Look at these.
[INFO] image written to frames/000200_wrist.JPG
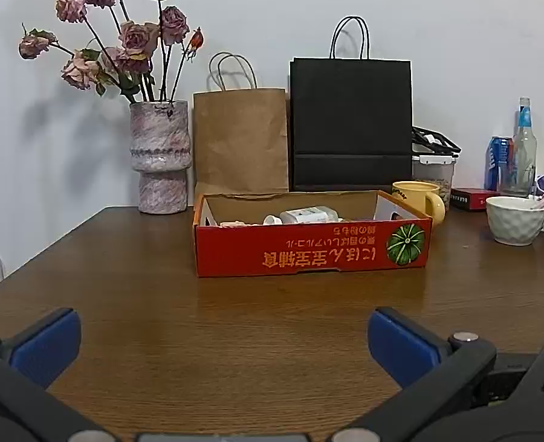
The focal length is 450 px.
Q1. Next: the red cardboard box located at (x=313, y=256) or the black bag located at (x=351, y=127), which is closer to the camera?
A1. The red cardboard box.

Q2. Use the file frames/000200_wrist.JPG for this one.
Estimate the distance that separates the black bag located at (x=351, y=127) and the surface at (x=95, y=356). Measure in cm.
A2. 68.9 cm.

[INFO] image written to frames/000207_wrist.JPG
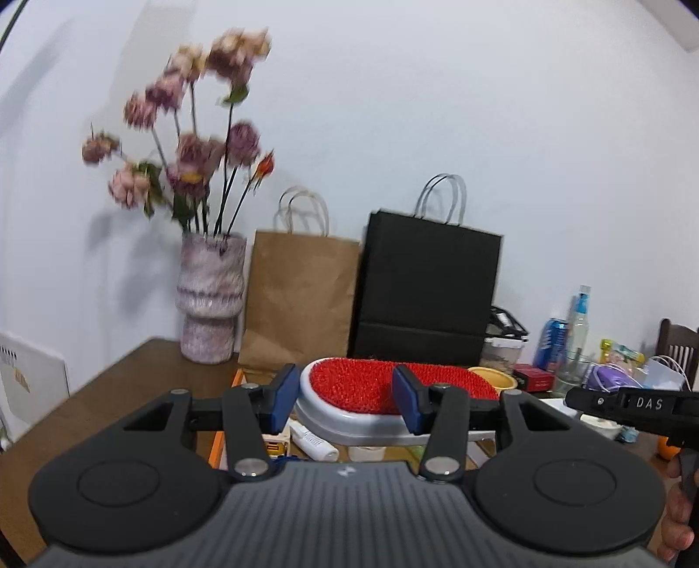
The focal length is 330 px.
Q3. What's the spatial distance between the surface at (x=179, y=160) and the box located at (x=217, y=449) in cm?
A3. 38.8 cm.

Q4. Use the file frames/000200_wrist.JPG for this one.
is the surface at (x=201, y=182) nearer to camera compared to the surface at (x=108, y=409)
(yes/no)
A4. No.

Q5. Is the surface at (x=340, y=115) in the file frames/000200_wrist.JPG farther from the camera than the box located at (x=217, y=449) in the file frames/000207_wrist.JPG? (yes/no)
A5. Yes.

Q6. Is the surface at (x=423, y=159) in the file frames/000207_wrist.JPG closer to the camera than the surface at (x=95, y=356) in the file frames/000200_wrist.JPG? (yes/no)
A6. No.

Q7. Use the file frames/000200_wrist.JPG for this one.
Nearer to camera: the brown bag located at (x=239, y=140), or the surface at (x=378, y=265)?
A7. The surface at (x=378, y=265).

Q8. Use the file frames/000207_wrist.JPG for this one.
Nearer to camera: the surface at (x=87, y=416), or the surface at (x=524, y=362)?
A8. The surface at (x=87, y=416).

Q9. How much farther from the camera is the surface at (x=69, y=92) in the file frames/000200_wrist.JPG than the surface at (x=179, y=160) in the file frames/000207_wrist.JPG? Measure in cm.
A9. 57.5 cm.

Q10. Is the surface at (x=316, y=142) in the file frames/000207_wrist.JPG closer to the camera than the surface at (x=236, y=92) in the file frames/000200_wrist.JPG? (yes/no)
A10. Yes.

